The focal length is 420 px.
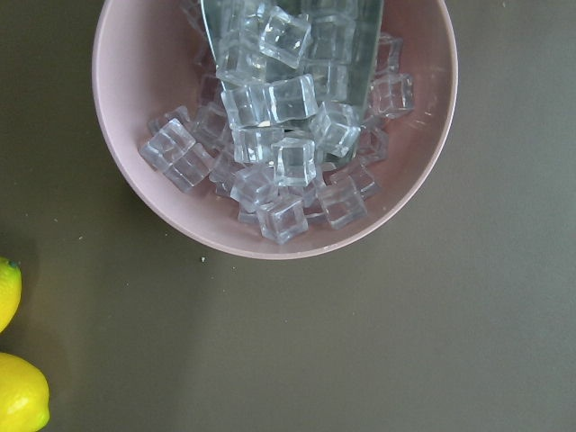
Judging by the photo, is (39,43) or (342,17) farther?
(39,43)

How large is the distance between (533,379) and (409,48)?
28.8 cm

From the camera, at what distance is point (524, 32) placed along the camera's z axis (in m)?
0.320

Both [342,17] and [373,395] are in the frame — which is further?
[373,395]

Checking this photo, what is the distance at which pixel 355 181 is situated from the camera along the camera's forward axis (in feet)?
0.858

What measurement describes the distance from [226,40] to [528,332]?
0.324 metres

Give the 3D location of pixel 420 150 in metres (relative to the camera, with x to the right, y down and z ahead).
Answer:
(0.079, -0.038, 0.249)

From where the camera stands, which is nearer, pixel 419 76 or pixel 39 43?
pixel 419 76

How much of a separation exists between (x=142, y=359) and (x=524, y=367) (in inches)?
12.49

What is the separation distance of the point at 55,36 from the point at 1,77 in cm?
5.3

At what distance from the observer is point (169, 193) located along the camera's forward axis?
259 mm

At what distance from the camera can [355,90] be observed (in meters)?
0.239

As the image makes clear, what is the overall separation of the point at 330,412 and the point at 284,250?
7.22 inches

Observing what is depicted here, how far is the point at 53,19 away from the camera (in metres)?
0.317

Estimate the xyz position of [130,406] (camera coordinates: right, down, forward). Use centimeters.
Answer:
(-13.2, 16.0, 34.7)

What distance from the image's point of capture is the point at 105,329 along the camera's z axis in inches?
13.42

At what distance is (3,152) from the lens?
326 millimetres

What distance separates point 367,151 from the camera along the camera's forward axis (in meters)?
0.285

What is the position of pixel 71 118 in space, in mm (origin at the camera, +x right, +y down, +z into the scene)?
(-170, -75, 324)

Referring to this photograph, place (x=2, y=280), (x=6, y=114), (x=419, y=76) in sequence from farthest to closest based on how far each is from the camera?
(x=6, y=114), (x=2, y=280), (x=419, y=76)

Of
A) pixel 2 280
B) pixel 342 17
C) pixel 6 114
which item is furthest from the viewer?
pixel 6 114

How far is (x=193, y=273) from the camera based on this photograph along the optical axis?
1.107 ft
